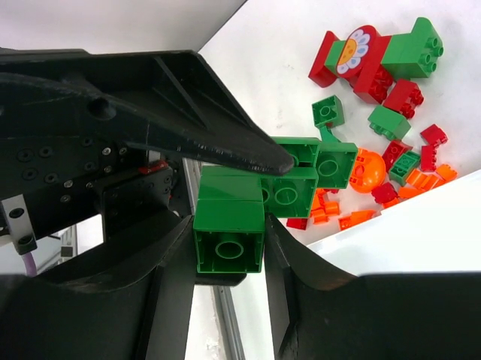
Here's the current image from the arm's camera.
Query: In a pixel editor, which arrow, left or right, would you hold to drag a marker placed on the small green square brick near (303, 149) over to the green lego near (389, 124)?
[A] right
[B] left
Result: [A] right
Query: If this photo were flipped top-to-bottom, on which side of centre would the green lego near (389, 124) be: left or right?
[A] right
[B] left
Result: [A] right
